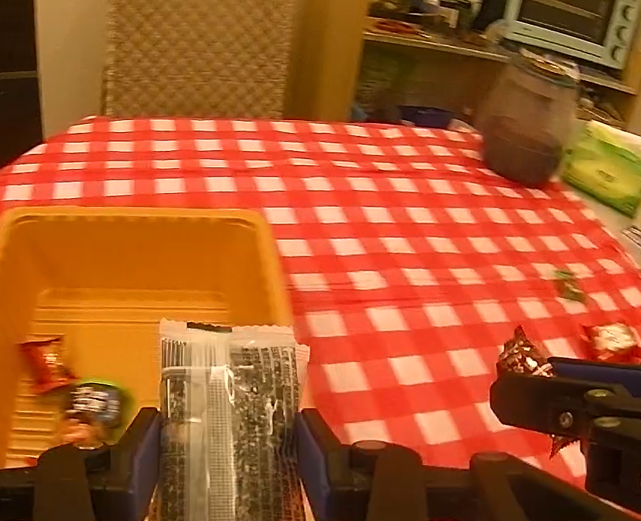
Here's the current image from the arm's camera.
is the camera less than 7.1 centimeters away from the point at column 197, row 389 No
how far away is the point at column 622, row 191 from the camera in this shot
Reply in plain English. The point at column 622, row 191 has a depth from the camera of 77.5 centimeters.
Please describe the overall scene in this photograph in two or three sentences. A table covered with a red and white checkered cloth holds a yellow-orange plastic tray and several small wrapped items. Black gripper parts are visible along the lower edge, with a clear plastic packet held between two of the jaws. In the background, there are a large jar, a green package, a woven-textured chair back, and shelving with a light-coloured oven-like appliance.
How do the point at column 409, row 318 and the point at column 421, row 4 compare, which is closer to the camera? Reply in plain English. Between the point at column 421, row 4 and the point at column 409, row 318, the nearer to the camera turns out to be the point at column 409, row 318.
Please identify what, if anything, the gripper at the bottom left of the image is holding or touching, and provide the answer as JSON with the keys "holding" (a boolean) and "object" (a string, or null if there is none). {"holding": true, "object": "clear plastic packet with dark contents or markings"}
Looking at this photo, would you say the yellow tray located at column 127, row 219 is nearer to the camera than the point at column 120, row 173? Yes
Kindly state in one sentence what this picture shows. The picture shows a robotic or hand-held gripper grasping a clear plastic packet near a yellow-orange tray on a table with a red and white checkered cloth.
